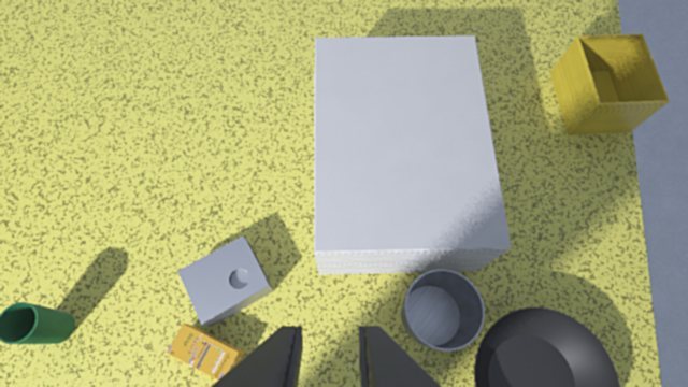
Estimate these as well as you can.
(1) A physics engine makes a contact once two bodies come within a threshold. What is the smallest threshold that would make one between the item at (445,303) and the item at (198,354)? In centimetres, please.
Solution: 14.7
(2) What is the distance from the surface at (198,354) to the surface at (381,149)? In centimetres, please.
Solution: 23.9
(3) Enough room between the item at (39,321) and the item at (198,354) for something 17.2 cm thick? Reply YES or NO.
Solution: NO
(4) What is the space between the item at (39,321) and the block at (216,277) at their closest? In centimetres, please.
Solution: 10.9
